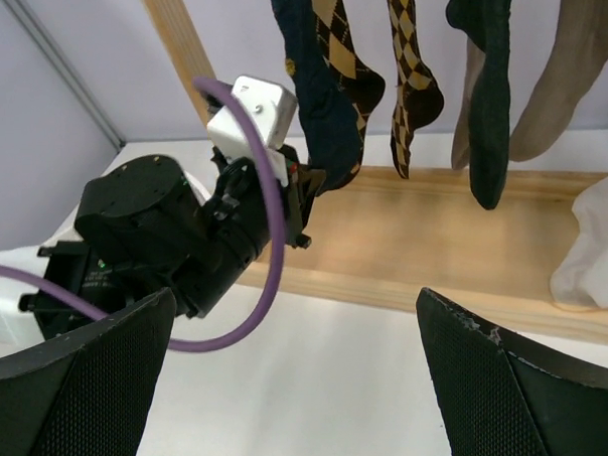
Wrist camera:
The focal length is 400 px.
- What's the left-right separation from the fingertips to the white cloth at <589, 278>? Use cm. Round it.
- Right 30 cm.
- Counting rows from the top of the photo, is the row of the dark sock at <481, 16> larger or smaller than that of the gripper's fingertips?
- Smaller.
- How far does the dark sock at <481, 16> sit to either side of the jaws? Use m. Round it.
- Right 0.14 m.
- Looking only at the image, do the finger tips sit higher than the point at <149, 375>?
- Yes.
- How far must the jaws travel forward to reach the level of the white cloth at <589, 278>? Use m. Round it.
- Around 0.15 m.
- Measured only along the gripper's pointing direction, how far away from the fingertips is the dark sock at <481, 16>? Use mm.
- Around 234 mm.
